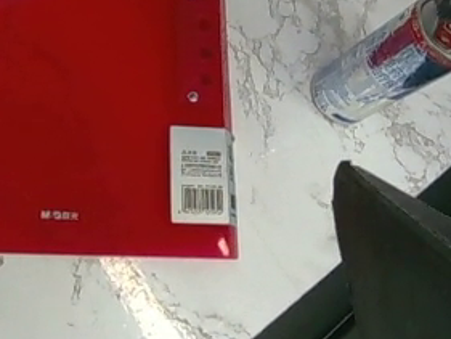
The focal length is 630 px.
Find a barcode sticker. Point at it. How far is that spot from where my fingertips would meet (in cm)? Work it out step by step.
Where the fingertips would meet: pixel (149, 183), depth ≈ 14.9 cm
Barcode sticker: pixel (199, 150), depth ≈ 45.6 cm
Forward = object depth - fingertip depth = 45.6 - 14.9 = 30.7 cm
Right of the fingertips ≈ 3.3 cm
Down from the fingertips ≈ 1.4 cm
Straight-line distance = √(forward² + right² + down²) = √(30.7² + 3.3² + 1.4²) = 30.9 cm
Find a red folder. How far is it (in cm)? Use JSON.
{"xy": [60, 73], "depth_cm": 45.3}
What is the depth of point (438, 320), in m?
0.091
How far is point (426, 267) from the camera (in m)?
0.096
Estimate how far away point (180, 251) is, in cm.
43.3
